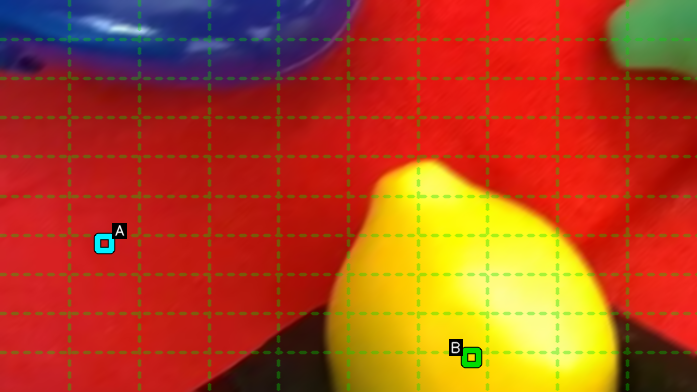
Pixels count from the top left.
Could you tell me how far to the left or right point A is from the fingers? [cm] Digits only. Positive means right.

-6.7

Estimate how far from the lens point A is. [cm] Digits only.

10.5

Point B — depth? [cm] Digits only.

7.6

